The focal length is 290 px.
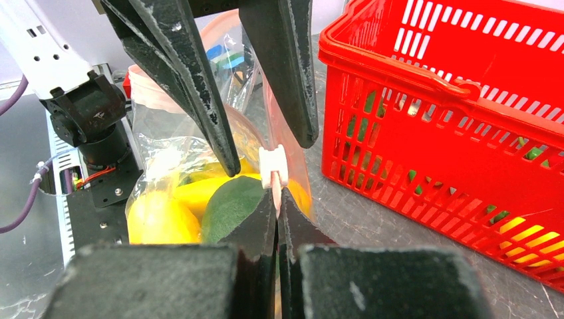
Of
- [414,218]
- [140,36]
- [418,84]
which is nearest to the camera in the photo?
[140,36]

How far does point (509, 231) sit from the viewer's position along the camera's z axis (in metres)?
0.338

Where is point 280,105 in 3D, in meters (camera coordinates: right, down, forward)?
(0.000, -0.024, 0.124)

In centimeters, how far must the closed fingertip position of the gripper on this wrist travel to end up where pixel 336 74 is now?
20.6

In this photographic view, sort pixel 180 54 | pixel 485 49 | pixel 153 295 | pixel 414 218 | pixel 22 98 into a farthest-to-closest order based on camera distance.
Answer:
pixel 22 98
pixel 485 49
pixel 414 218
pixel 180 54
pixel 153 295

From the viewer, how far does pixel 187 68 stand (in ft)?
0.283

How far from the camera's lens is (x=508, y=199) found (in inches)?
12.10

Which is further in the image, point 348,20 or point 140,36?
point 348,20

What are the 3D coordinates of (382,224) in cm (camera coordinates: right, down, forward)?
(15.1, 9.5, 42.6)

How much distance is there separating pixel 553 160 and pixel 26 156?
0.696 metres

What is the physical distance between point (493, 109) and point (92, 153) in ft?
1.621

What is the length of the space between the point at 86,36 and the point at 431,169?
27.83 inches

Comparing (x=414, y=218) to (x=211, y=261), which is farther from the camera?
(x=414, y=218)

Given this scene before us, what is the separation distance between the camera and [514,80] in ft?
1.533

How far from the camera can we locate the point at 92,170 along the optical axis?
447 millimetres

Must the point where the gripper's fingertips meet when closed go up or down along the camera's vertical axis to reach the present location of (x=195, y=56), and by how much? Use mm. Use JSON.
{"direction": "up", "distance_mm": 48}

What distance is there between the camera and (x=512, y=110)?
23.9cm

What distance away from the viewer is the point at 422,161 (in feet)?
1.096

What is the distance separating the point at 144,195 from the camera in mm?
224

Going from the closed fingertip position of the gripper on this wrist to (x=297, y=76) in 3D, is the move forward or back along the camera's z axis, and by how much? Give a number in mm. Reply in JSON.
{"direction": "back", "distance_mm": 49}

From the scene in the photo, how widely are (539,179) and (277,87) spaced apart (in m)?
0.296

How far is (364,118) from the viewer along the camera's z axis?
356 mm

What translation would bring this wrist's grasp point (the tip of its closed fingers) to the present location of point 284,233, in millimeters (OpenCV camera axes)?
(3, 6, -61)

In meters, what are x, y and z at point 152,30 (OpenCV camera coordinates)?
(-0.037, -0.038, 0.083)

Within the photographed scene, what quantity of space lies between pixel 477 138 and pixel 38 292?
1.681 feet

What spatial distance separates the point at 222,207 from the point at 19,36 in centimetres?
31.2
